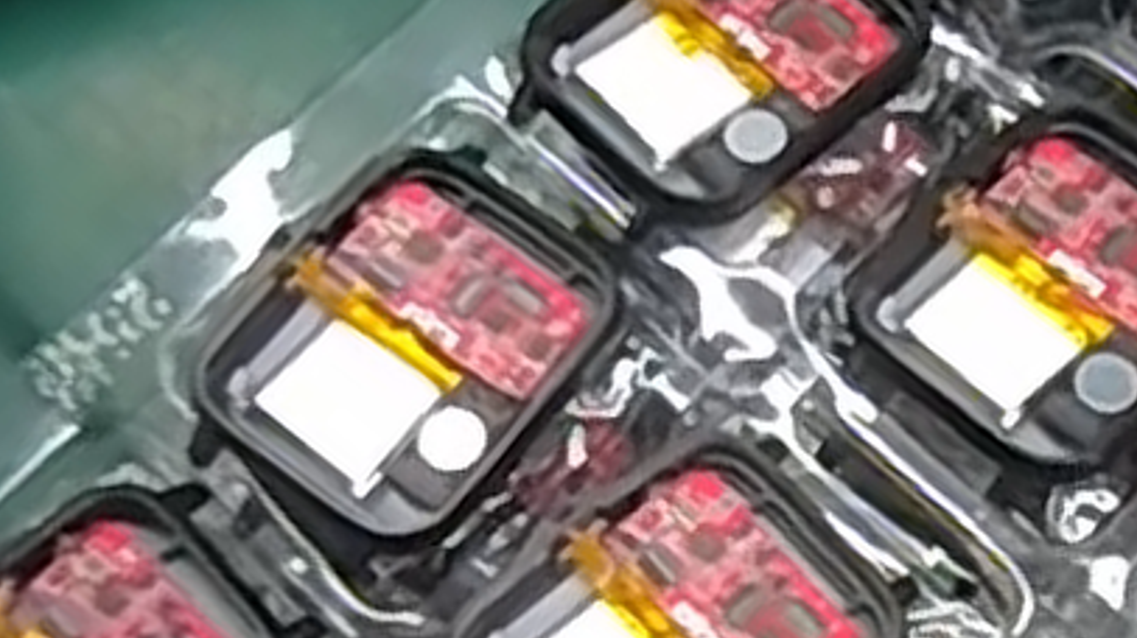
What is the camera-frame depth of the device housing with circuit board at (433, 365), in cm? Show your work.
Edge pixels: (529, 203), (280, 510)
Physical size parallel to the image plane ≈ 4.6 cm
Size in the image = √((529 − 280)² + (510 − 203)²) = 395 px
Focal length ≈ 1910 px
Depth = focal length × physical size / size in the image = 1910 × 4.6 / 395 = 22.2 cm
